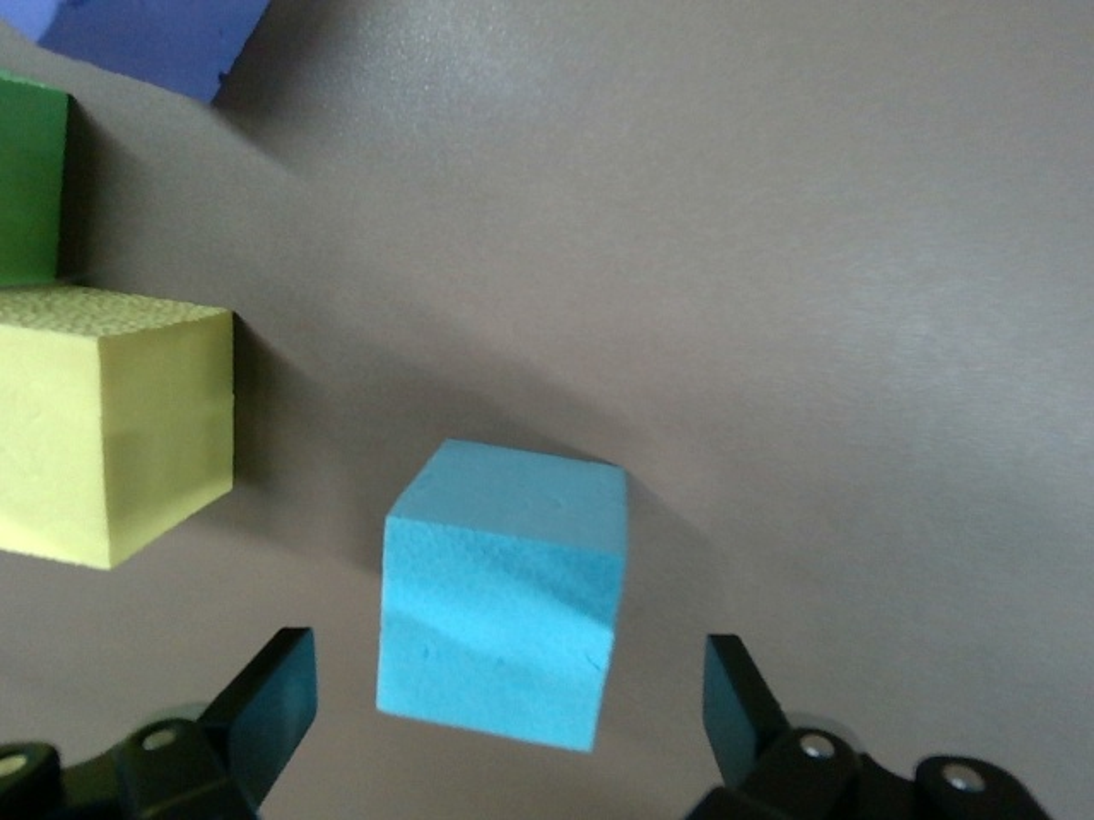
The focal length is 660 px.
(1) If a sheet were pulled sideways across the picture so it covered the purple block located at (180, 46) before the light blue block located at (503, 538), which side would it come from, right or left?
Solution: left
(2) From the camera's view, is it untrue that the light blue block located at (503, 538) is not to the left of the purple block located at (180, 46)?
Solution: no
